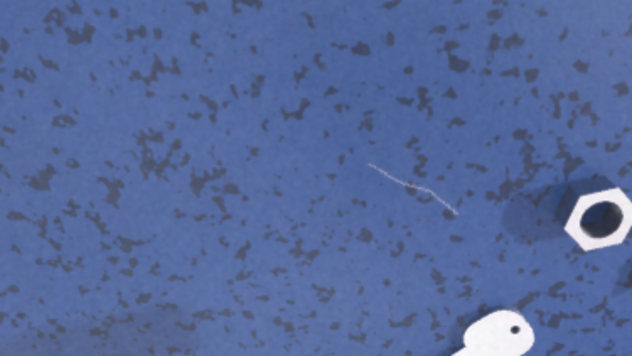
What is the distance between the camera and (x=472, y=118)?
0.446 ft

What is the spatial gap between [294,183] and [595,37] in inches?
3.83

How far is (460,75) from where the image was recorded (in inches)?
5.19

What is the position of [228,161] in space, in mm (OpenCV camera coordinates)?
(-26, -5, 151)

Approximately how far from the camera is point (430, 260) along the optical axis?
6.14 inches

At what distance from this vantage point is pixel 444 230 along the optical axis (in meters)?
0.151

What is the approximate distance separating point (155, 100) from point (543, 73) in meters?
0.113

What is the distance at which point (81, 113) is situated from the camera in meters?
0.152

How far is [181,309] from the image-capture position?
0.176m

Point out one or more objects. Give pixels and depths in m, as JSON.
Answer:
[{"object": "key", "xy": [484, 343], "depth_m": 0.163}, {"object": "nut", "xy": [602, 226], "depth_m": 0.138}]

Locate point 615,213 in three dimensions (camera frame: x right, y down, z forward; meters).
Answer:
(0.094, 0.011, 0.135)

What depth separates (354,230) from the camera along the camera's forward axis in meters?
0.155

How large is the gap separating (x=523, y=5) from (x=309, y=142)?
0.071 meters

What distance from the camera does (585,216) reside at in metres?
0.143
